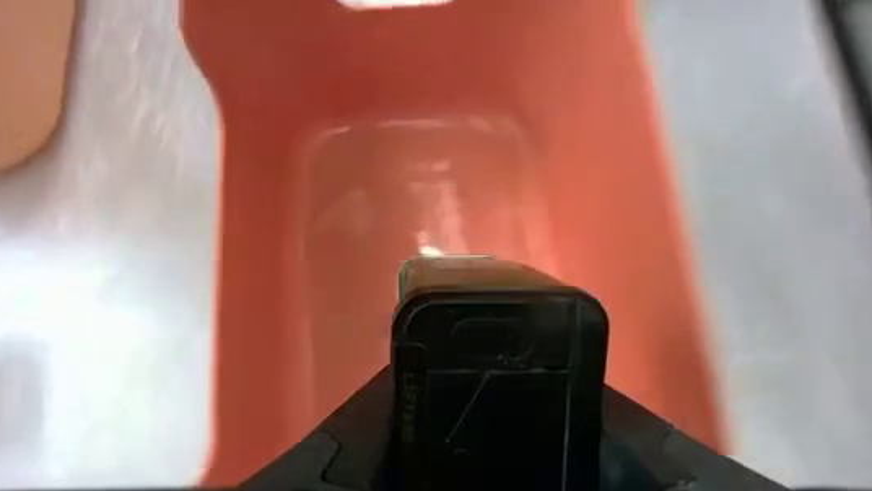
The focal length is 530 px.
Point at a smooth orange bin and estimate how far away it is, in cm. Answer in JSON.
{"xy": [443, 129], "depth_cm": 32.6}
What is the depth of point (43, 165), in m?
0.325
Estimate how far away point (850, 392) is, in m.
0.285
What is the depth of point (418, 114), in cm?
32.4
